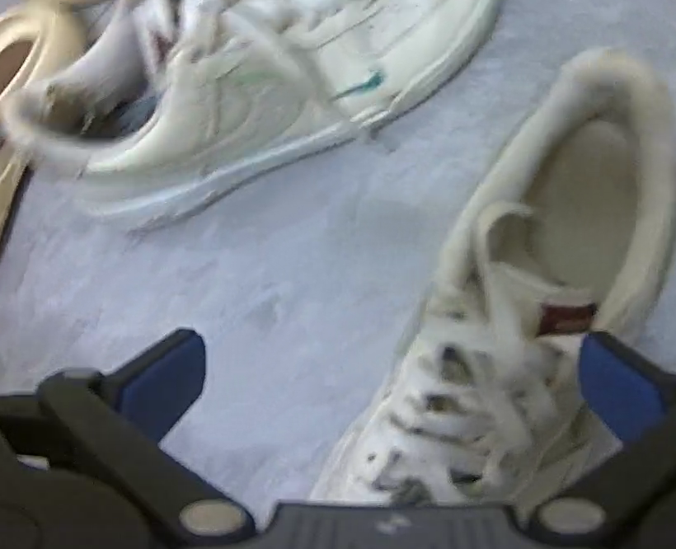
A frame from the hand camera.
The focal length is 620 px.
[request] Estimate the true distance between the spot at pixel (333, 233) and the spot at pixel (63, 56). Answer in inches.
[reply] Around 8.9 inches.
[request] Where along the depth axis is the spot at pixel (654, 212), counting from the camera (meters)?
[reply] Around 0.202 meters.
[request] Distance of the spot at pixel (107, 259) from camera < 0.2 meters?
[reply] No.
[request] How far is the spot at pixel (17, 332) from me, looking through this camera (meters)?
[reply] Around 0.369 meters.
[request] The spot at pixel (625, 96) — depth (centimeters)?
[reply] Around 19.7 centimeters.
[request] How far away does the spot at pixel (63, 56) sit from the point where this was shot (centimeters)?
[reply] Around 36.6 centimeters.
